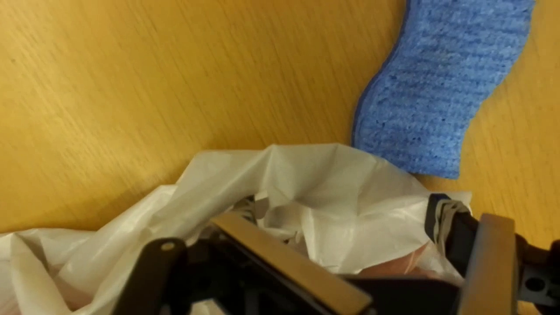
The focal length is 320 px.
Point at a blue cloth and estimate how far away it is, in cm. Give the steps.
Position in the image: (437, 96)
Edge pixels: (392, 48), (490, 95)
Apparent span = √((490 - 392)² + (95 - 48)²) = 109 px
True span ≈ 6.0 cm
Depth = focal length · true span / apparent span = 320 · 6.0 / 109 = 17.6 cm
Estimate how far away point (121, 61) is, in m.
0.203
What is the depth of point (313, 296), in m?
0.077
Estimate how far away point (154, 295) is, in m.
0.081
